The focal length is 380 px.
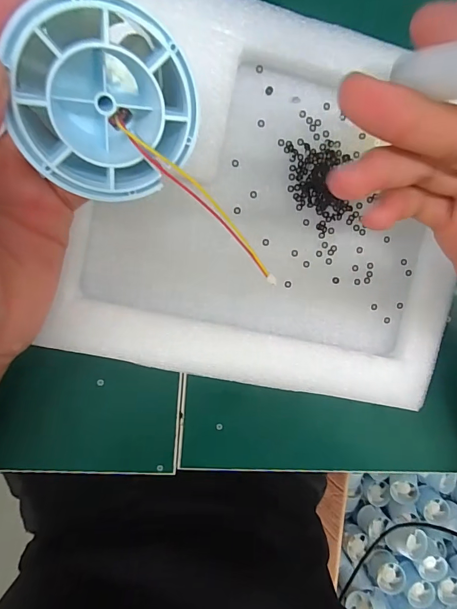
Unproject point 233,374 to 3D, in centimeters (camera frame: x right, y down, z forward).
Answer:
(0.3, 3.8, 20.2)

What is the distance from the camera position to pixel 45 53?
105 mm

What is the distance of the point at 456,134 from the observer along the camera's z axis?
0.12m

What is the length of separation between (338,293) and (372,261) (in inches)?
1.07

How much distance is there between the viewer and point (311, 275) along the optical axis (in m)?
0.22

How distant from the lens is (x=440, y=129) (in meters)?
0.12

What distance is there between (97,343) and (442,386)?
221 mm

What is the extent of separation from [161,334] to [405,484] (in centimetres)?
70.3

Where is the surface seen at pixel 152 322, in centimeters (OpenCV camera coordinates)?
(-4.1, 1.0, 21.3)

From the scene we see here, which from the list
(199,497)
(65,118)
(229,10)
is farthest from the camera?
(199,497)

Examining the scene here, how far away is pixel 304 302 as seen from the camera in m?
0.22

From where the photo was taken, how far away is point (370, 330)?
0.22 metres

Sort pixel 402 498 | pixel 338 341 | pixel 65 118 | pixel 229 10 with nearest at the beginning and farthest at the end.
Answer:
pixel 65 118
pixel 229 10
pixel 338 341
pixel 402 498

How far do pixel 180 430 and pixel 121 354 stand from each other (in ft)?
0.23

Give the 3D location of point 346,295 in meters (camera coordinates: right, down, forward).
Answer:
(0.070, -0.005, 0.221)

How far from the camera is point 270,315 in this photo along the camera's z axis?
0.22 m

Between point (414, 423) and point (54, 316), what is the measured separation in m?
0.23

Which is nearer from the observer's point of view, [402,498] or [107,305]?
[107,305]

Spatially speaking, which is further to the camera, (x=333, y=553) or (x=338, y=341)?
(x=333, y=553)

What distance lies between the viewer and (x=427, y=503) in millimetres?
699

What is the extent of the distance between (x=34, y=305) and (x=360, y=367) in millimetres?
166

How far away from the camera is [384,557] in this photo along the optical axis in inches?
26.27
